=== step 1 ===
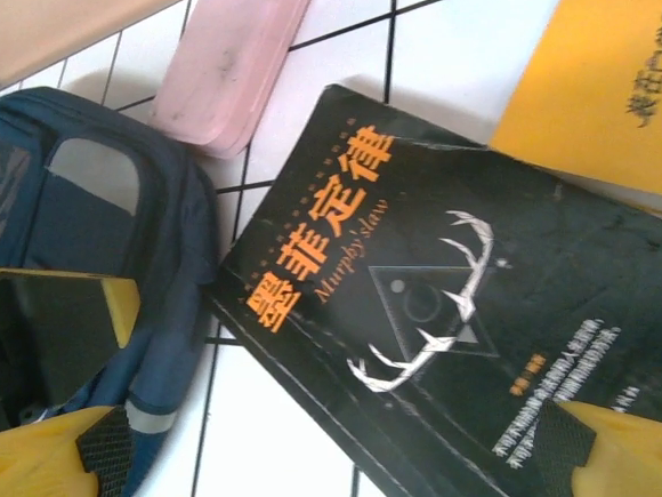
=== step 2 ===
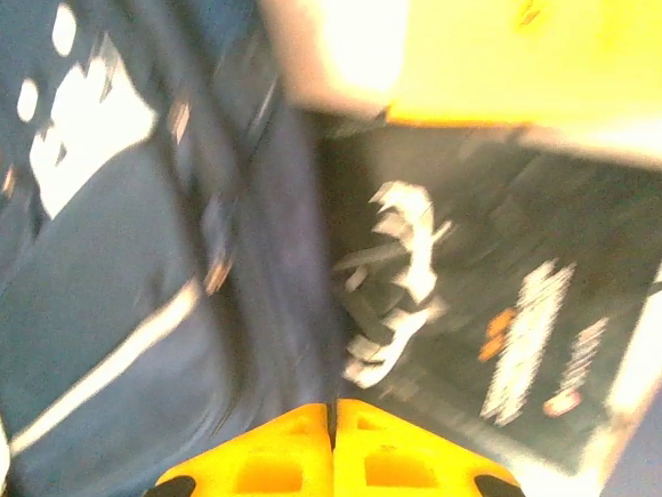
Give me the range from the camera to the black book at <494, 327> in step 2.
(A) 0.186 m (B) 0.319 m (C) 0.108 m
(A) 0.186 m

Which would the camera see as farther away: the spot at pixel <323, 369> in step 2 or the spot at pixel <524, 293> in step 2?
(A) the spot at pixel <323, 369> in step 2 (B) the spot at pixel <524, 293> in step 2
(A) the spot at pixel <323, 369> in step 2

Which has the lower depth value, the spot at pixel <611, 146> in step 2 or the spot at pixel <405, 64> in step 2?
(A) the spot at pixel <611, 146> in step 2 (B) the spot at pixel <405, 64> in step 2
(A) the spot at pixel <611, 146> in step 2

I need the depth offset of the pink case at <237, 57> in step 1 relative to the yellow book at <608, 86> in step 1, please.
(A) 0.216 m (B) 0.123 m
(B) 0.123 m

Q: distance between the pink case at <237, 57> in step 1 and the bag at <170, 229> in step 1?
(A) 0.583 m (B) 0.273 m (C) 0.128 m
(C) 0.128 m

